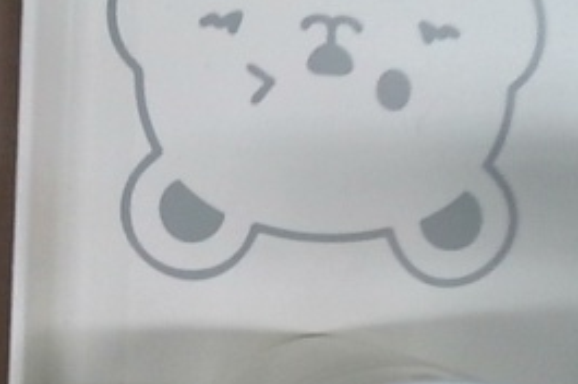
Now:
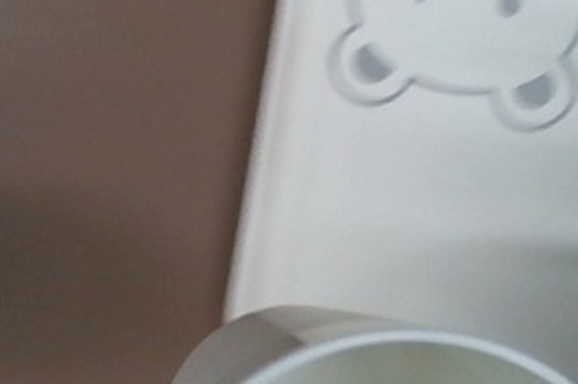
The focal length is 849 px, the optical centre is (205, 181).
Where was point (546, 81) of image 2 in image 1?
[468, 205]
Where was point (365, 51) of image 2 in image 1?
[176, 191]
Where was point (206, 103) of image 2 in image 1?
out of view
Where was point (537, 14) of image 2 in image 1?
[437, 102]
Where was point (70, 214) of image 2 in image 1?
out of view
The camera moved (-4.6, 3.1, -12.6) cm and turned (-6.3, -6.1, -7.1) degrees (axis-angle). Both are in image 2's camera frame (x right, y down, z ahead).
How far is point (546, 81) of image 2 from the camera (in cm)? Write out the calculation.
Same point in image 1: (468, 205)
Lens distortion: small
Corrected for the turn = (468, 205) rotated by (6.3, 6.1, 7.1) degrees = (572, 150)
Shift in y = 150 − 81 = 69 px
Pixels from centre = 150 − 181 = -31 px
Depth = (focal length × move down − pixels from centre × move ahead) ÷ shift = (849 × 3.1 − (-31) × (-12.6)) ÷ 69 = (2631.9 − 390.6) ÷ 69 = 2241.3 ÷ 69 = 32.5 cm
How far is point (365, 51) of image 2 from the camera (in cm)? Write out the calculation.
Same point in image 1: (176, 191)
Lens distortion: small
Corrected for the turn = (176, 191) rotated by (6.3, 6.1, 7.1) degrees = (271, 99)
Shift in x = 271 − 365 = -94 px
Pixels from centre = 271 − 205 = 66 px
Depth = (focal length × move right − pixels from centre × move ahead) ÷ shift = (849 × (-4.6) − 66 × (-12.6)) ÷ (-94) = (-3905.4 − (-831.6)) ÷ (-94) = -3073.8 ÷ (-94) = 32.7 cm
